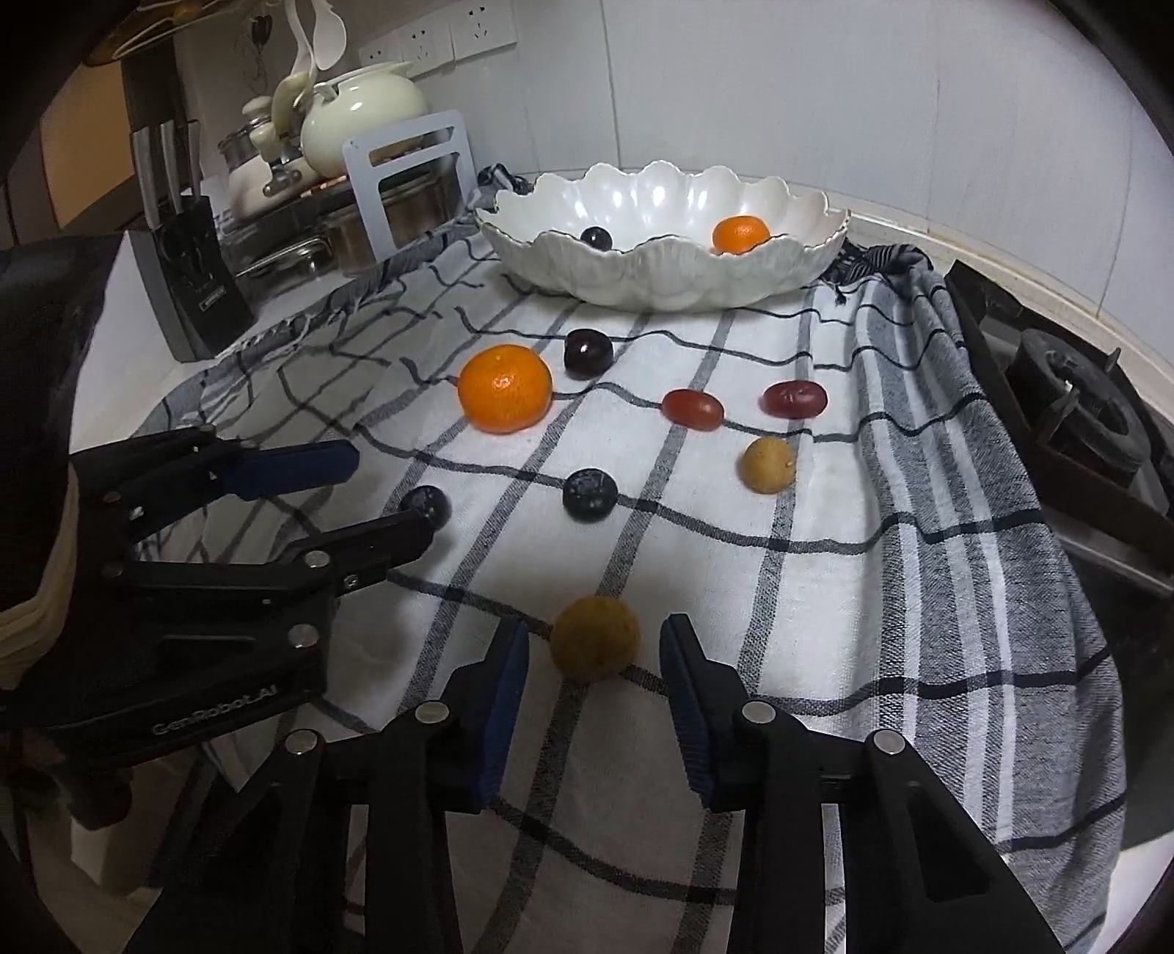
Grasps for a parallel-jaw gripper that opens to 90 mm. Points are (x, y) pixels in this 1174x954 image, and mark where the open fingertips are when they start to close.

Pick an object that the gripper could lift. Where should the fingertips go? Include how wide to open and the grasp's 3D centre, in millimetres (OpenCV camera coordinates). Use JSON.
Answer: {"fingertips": [[537, 508], [644, 491]], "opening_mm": 44, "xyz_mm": [-1, -2, 181]}

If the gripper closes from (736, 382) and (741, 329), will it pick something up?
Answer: No

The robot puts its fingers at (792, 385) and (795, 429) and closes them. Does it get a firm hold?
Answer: Yes

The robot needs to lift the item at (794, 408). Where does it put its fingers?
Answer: [[792, 375], [794, 444]]

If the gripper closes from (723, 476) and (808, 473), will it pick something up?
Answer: Yes

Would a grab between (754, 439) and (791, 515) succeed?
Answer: Yes

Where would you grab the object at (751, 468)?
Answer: [[717, 460], [815, 489]]

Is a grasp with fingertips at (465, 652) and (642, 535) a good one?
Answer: No

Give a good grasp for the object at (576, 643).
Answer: [[521, 665], [671, 627]]

